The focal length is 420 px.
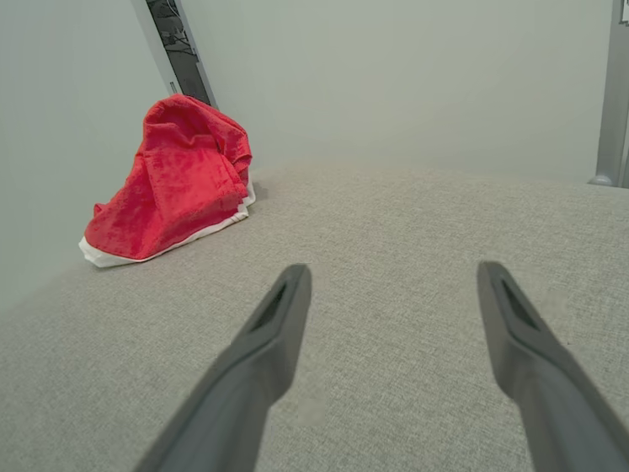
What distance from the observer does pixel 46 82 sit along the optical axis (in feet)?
2.642

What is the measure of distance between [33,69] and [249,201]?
0.550 metres

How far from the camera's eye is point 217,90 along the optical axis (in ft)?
3.890

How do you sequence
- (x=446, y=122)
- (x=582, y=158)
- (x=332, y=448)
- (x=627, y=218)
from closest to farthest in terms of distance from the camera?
(x=332, y=448), (x=627, y=218), (x=582, y=158), (x=446, y=122)

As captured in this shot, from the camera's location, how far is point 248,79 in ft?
3.549

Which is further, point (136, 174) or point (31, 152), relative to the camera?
point (31, 152)

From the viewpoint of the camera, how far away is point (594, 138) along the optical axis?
1.997 feet

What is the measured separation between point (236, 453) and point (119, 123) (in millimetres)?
945

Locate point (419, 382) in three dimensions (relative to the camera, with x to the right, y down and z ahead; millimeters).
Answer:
(59, 82, 226)

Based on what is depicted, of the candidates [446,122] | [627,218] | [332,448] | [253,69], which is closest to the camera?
[332,448]

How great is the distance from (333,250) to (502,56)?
50.7cm

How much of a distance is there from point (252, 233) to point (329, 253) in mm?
108

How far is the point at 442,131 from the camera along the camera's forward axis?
30.97 inches

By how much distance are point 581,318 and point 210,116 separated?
418 millimetres

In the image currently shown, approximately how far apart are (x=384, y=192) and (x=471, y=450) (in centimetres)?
30.1

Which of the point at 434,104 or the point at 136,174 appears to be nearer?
the point at 136,174

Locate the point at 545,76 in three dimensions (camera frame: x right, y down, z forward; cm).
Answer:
(36.5, -25.5, 61.6)

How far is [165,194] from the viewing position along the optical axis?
44.9 cm

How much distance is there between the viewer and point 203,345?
1.026 ft

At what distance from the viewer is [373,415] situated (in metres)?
0.220

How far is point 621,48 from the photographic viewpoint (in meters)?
0.530

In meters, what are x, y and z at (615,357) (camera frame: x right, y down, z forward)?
(0.159, 0.065, 0.199)
